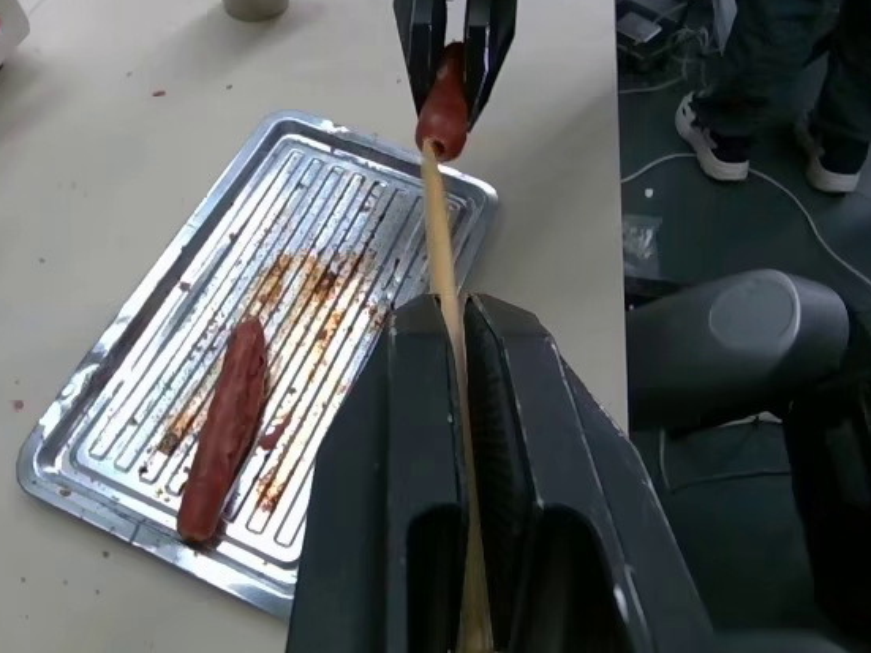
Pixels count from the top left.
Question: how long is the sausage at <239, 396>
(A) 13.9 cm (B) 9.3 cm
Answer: B

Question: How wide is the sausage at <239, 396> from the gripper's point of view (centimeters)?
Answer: 2.1 cm

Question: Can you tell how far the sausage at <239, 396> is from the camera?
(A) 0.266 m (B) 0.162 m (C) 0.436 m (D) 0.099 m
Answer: A

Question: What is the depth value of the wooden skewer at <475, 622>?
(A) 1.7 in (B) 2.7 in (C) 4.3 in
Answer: B

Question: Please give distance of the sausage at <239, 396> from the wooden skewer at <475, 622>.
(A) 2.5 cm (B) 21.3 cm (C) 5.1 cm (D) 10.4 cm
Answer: B

